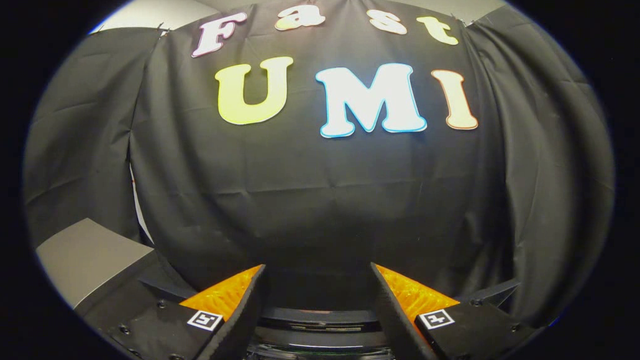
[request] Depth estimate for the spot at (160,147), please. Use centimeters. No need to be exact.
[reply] Roughly 66 centimeters.
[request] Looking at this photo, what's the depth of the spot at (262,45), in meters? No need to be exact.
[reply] I'd say 0.66 meters.
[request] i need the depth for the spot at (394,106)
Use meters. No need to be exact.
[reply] Roughly 0.62 meters from the viewpoint.
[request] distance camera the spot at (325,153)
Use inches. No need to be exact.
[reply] I'd say 26 inches.
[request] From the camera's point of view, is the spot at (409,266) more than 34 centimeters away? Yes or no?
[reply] Yes
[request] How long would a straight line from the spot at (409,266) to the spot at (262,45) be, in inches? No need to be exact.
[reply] Looks like 48 inches.
